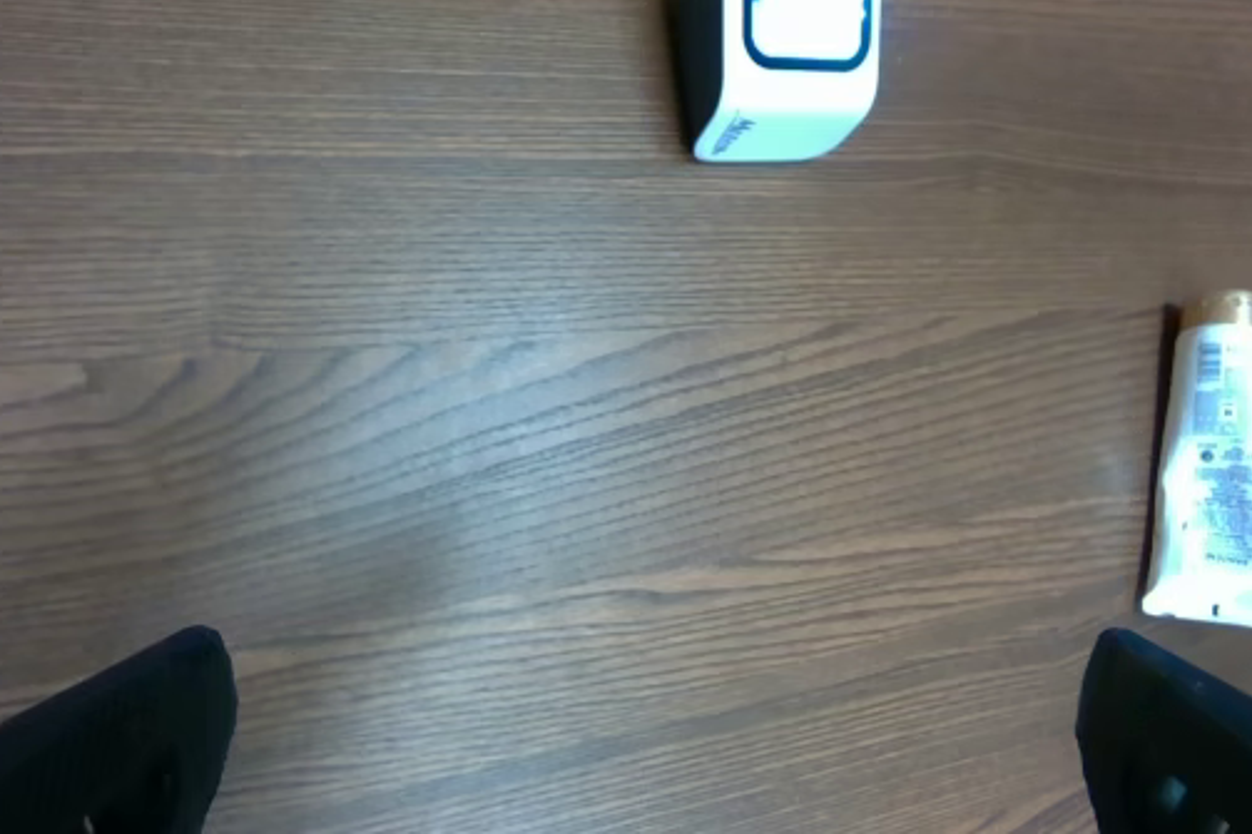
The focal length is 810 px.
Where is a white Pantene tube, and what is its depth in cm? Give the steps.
Position in the image: (1213, 568)
Edge pixels: (1215, 295), (1215, 621)
Span in pixels = 621 - 295 = 326 px
Physical span ≈ 20.8 cm
Depth = focal length · physical span / span in pixels = 810 · 20.8 / 326 = 51.7 cm
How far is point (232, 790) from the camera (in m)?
0.32
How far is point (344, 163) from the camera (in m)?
0.37
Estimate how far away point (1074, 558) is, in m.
0.50
